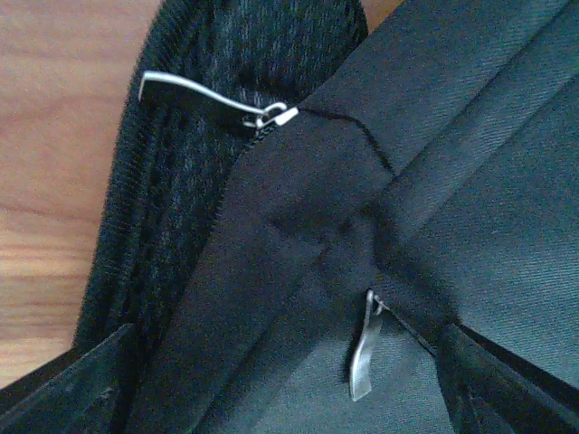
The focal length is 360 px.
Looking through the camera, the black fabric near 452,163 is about 8cm away.
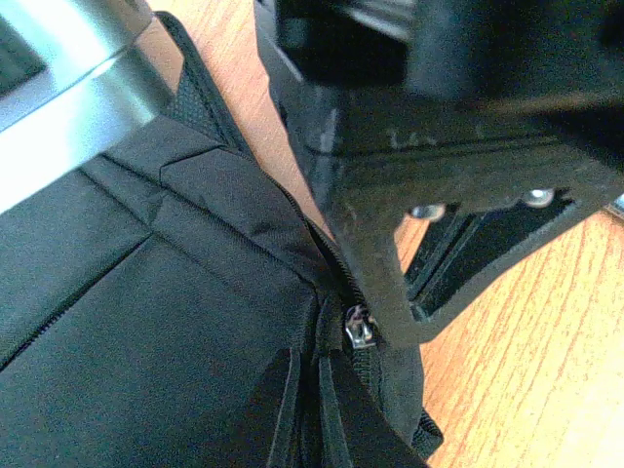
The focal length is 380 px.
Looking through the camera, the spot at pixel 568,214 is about 7cm away.
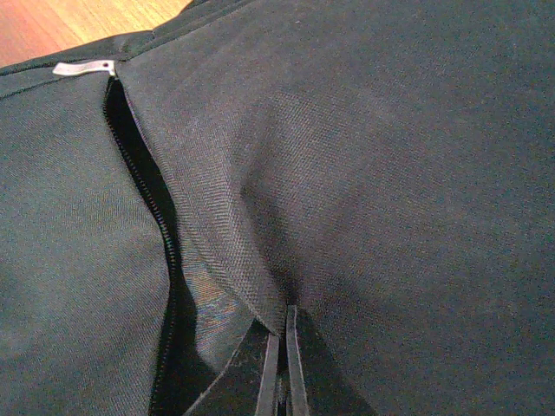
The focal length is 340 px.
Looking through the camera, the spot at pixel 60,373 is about 14cm away.
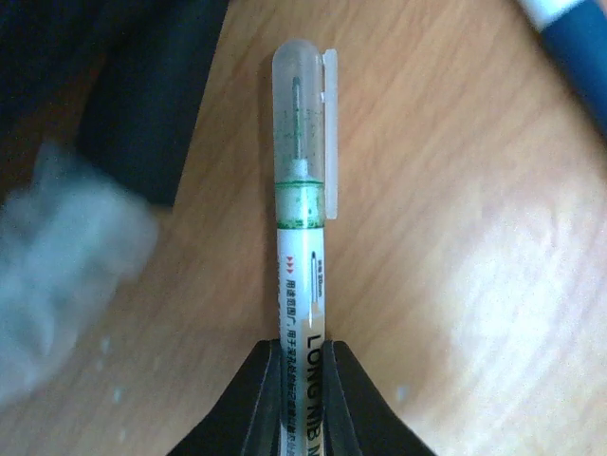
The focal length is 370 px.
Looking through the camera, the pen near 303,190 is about 8cm away.
